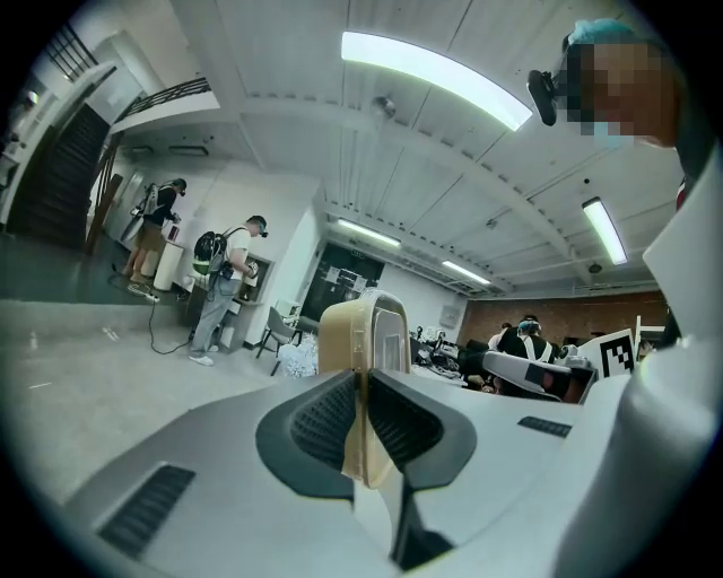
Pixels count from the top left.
### What's the extra depth of the surface at (460, 230) beyond the standing people at (221, 287)?
Options: 2.63 m | 0.74 m | 1.39 m
1.39 m

### Please report the distance between the lens and the surface at (315, 215).
Options: 6.04 m | 3.20 m | 1.69 m | 0.90 m
3.20 m

### Depth to the surface at (337, 291), please.
Options: 0.63 m | 1.26 m | 2.53 m | 5.07 m
5.07 m

### what is distance of the surface at (304, 222) to the camera
Options: 1.96 m | 2.74 m | 1.40 m
2.74 m

